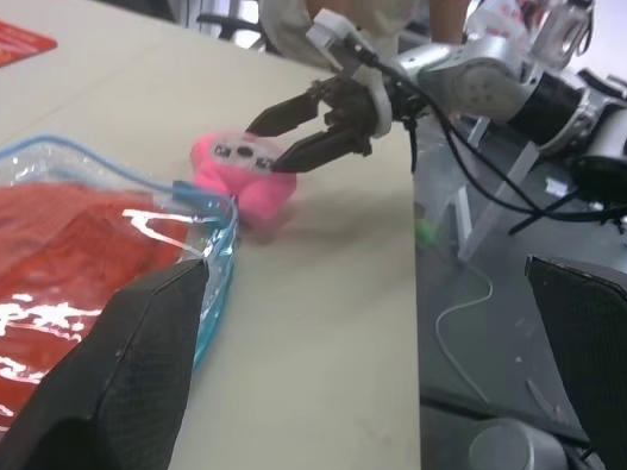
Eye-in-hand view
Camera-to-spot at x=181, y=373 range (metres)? Around 0.081 m.
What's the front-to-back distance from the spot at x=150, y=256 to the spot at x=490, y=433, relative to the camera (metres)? Around 0.151 m deeper.
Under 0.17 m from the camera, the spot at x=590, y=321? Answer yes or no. yes
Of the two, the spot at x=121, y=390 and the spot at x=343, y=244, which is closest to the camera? The spot at x=121, y=390 is closer.
